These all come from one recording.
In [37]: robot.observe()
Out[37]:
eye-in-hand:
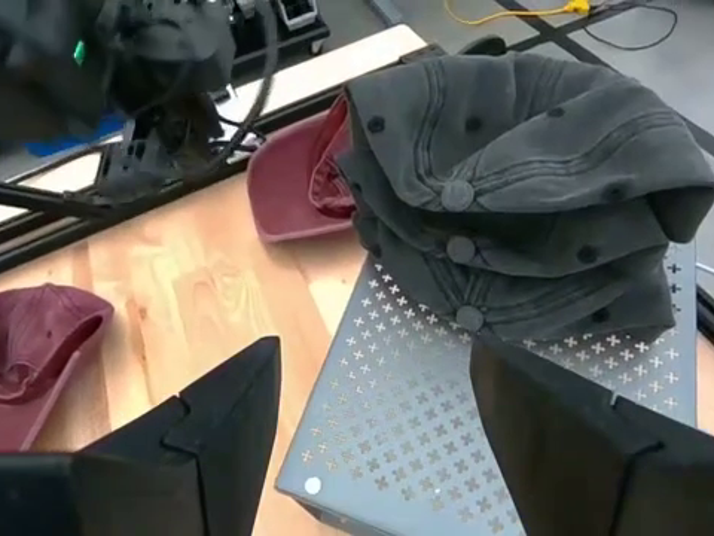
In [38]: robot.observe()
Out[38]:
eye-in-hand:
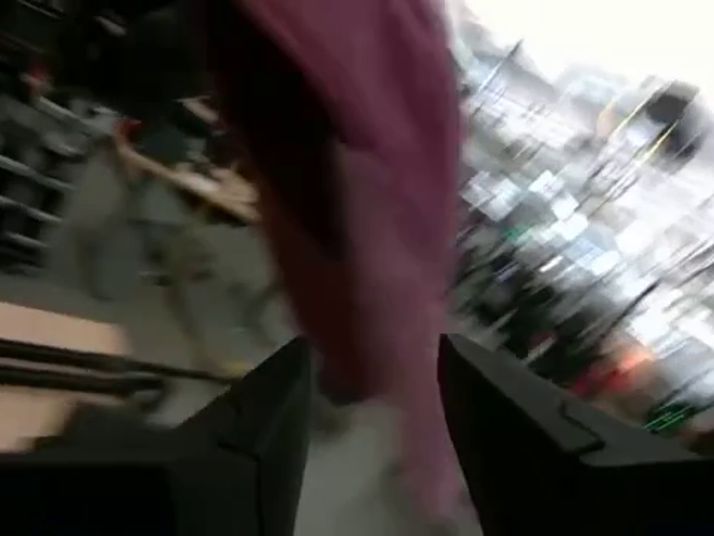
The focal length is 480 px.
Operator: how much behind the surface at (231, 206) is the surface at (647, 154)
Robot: Just about 1.291 m.
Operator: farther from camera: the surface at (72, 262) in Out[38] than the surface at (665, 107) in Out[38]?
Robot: no
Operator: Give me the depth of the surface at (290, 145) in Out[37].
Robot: I'd say 0.584 m.
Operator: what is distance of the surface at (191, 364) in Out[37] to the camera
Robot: Its depth is about 0.489 m.
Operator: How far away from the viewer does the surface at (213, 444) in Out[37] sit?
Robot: About 0.061 m from the camera.
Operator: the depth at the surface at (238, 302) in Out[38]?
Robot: 3.429 m from the camera.
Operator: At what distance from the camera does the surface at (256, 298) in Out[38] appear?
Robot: 3.519 m, roughly.
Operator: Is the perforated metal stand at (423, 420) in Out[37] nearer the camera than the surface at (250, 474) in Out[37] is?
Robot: no
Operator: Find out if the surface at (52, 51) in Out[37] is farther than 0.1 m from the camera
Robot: yes
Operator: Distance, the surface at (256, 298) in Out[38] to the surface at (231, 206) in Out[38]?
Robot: Close to 1.160 m.
